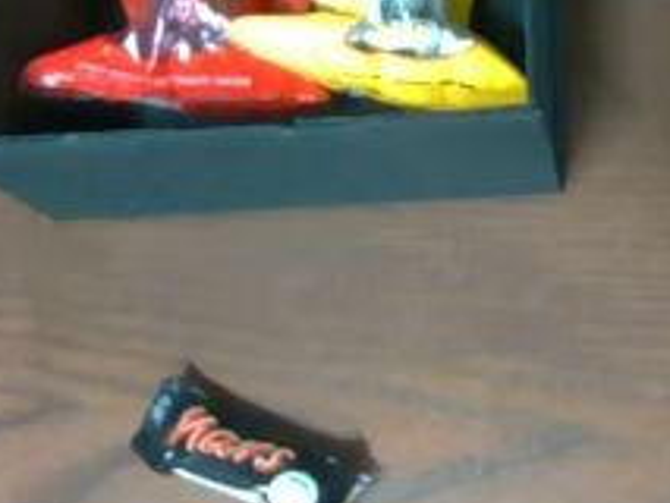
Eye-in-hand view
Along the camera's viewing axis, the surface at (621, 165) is 14.9 in out.
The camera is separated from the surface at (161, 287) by 16.5 in.
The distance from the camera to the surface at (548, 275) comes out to 14.8 in.
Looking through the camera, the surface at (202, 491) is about 15.4 in away.
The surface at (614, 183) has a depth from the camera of 14.9 in.
